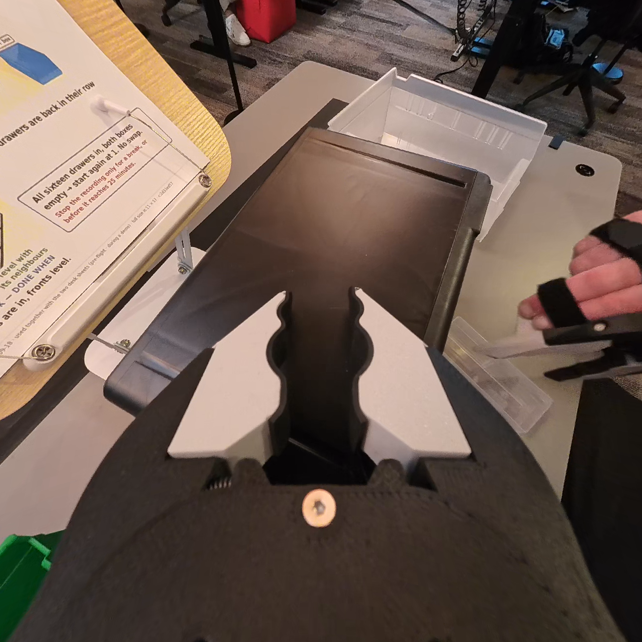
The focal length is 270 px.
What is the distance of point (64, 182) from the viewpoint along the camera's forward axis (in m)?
0.206

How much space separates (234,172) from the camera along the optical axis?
52.0cm

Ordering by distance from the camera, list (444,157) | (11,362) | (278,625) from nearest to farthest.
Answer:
(278,625) → (11,362) → (444,157)

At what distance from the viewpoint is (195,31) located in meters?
2.156

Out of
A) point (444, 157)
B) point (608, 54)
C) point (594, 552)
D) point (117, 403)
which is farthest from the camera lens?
point (608, 54)

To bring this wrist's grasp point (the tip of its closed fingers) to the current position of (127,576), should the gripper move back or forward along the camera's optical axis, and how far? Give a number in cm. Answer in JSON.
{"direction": "back", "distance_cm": 11.0}

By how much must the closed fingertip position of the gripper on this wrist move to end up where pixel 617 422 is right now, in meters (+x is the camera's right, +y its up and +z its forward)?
(0.385, -0.148, 0.199)

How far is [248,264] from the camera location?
6.99 inches

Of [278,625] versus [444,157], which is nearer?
[278,625]

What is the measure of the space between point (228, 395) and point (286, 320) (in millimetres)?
54

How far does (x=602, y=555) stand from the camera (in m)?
0.284

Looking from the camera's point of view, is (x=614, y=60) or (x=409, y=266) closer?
(x=409, y=266)

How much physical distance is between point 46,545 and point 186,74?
2651 millimetres

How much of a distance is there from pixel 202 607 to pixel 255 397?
0.042 m

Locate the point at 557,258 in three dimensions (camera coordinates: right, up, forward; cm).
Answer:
(39.0, 10.3, 44.4)

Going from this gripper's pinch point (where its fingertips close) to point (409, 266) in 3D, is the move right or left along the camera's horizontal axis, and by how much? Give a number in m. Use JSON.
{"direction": "right", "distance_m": 0.057}

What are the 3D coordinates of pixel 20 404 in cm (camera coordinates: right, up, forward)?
(-21.4, -5.9, 19.2)

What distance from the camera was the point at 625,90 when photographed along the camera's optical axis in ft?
6.326

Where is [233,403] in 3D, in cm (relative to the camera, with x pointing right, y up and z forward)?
(-2.4, -2.3, 7.3)

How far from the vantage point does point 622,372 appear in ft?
0.851

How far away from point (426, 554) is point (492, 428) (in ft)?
0.121

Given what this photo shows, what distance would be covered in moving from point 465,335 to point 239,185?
1.542 ft

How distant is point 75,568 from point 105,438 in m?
0.368

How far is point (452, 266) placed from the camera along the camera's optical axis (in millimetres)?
176

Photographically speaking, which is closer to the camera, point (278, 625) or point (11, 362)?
point (278, 625)

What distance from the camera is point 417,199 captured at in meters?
0.199

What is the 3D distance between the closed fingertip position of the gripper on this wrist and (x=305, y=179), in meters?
0.113
